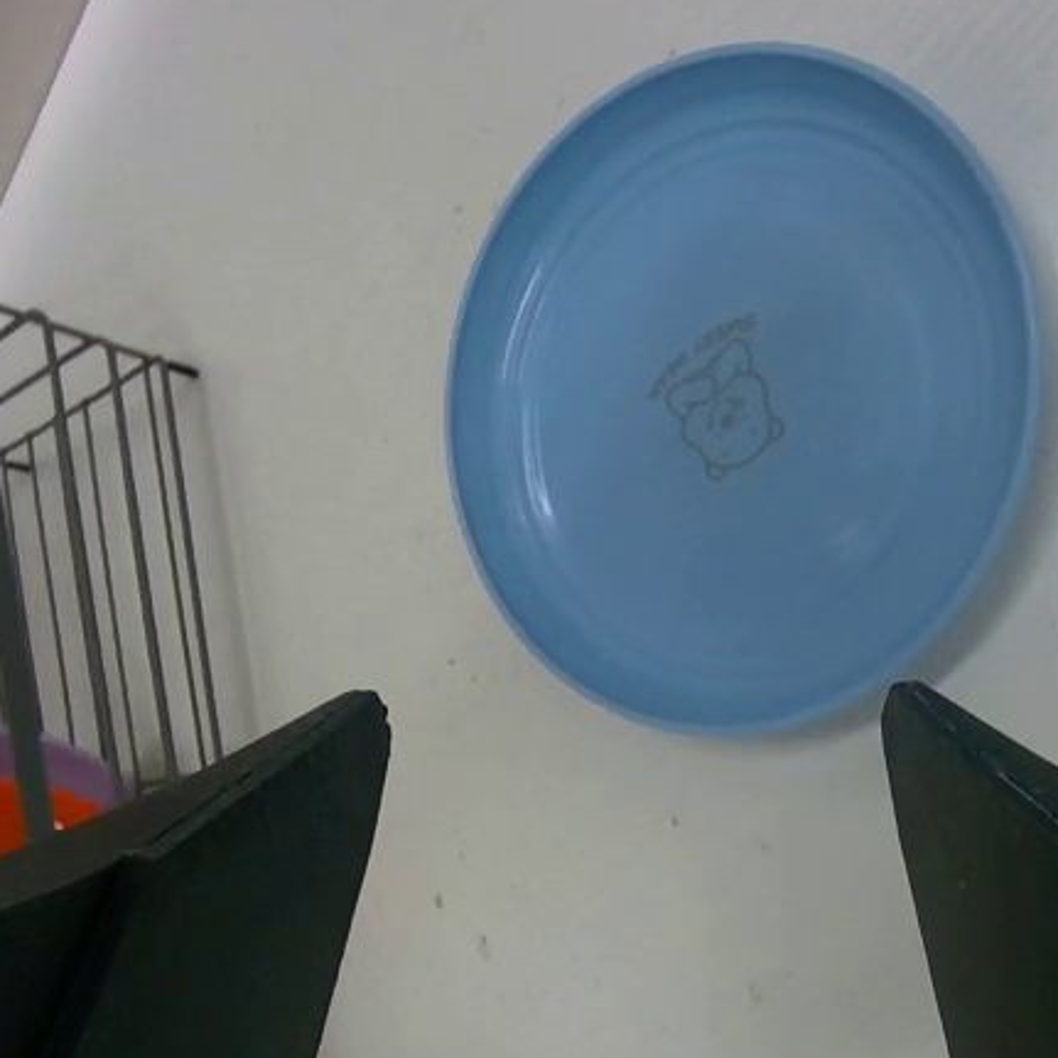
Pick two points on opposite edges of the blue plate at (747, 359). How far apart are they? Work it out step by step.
Physical span ≈ 19.7 cm
Opposite edges: (743, 47), (743, 730)
Span in pixels = 730 - 47 = 683 px
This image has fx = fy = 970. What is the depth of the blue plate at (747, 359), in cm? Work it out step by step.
Distance = focal length × physical span / span in pixels = 970 × 19.7 / 683 = 28.0 cm
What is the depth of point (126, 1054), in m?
0.078
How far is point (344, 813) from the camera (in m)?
0.130
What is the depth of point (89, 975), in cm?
7.3
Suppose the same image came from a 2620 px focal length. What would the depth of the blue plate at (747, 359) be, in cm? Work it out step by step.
Distance = focal length × physical span / span in pixels = 2620 × 19.7 / 683 = 75.6 cm
